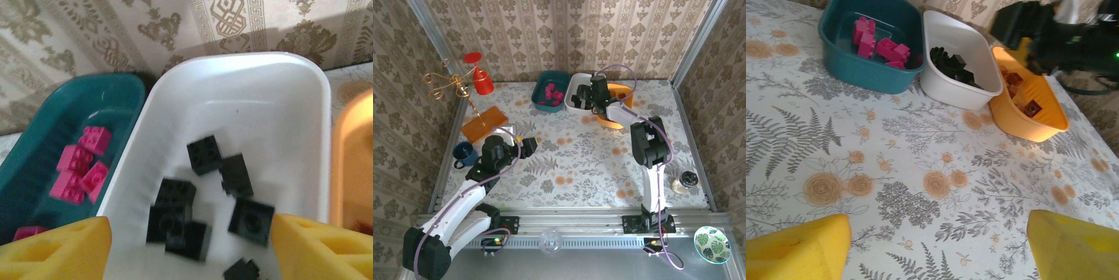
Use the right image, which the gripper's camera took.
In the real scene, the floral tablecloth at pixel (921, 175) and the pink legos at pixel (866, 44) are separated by 24.8 centimetres, point to point.
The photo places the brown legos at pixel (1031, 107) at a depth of 53.1 centimetres.
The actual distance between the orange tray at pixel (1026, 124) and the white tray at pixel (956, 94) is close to 14.7 centimetres.
